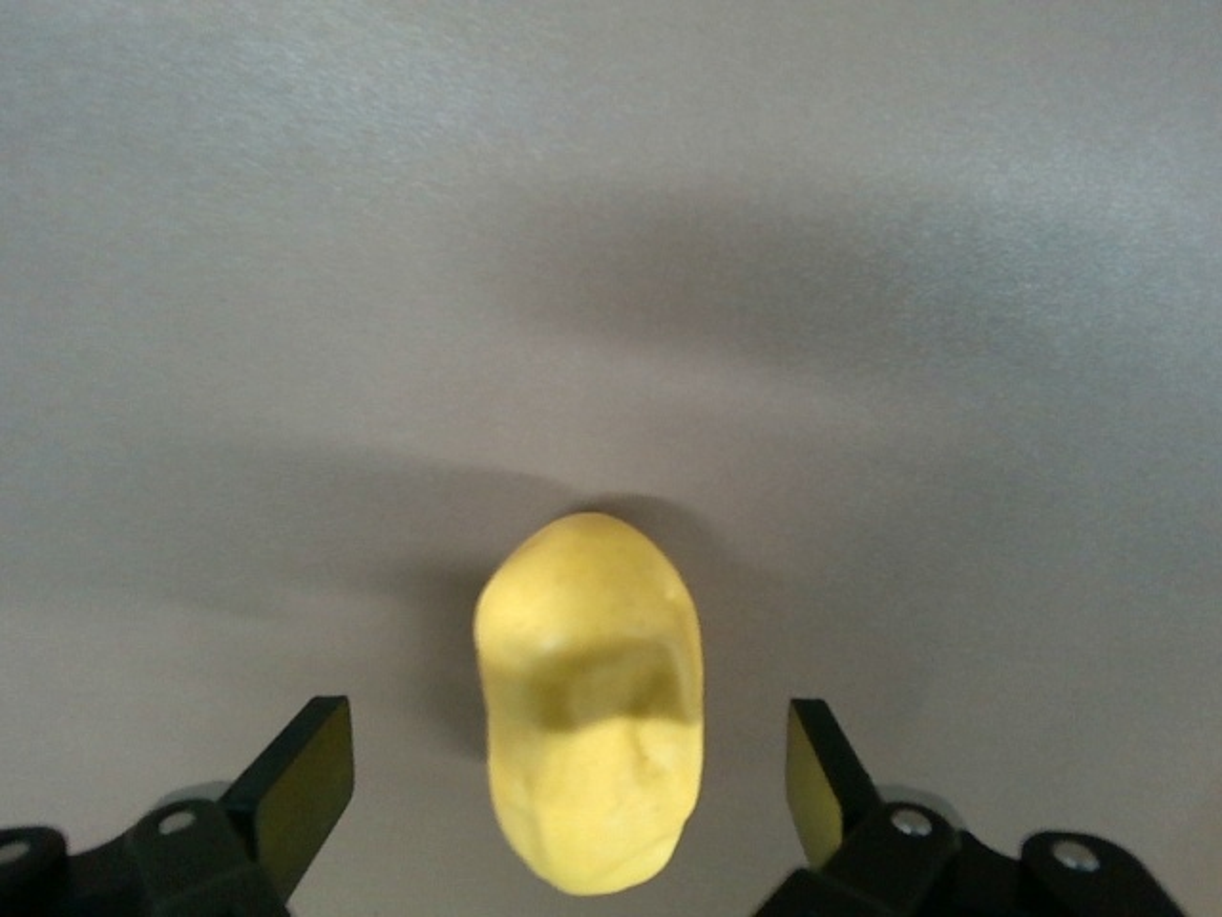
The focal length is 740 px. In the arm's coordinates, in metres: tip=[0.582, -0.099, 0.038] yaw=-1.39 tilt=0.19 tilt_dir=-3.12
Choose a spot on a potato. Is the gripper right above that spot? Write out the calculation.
Potato: at (587, 717)
Spot straight below the gripper: (570, 746)
Error right in the image ≈ 0.006 m
Error up in the image ≈ 0.020 m
Image right, in the arm's axes = (cos(yaw), sin(yaw)) = (cos(-1.39), sin(-1.39)) = (0.180, -0.984)
Image up, in the arm's axes = (-sin(yaw), cos(yaw)) = (0.984, 0.180)
Move = error right * image right + error up * image up = 0.006 * (0.180, -0.984) + 0.020 * (0.984, 0.180) = (0.021, -0.002) m
Target = tip + move = (0.582, -0.099) + (0.021, -0.002) = (0.603, -0.101) m
Length of the move = sqrt(0.021^2 + (-0.002)^2) = 0.021 m
Lined up (within 0.02 m)? 0.021 >= 0.02, so no
